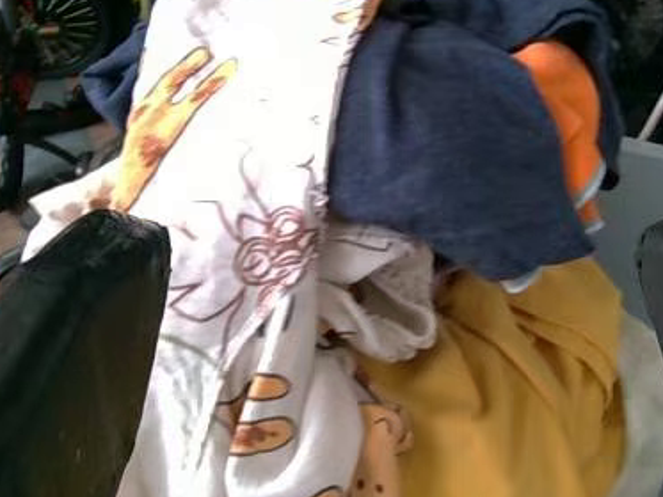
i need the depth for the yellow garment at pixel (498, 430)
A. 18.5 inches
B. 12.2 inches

B

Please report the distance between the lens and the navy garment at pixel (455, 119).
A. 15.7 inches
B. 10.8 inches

B

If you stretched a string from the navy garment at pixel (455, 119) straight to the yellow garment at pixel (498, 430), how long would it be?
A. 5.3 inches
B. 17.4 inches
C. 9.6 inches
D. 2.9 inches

A

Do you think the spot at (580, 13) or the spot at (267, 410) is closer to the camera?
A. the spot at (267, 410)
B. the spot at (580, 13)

A

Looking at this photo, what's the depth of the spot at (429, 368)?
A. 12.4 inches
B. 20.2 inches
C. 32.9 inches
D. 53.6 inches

A

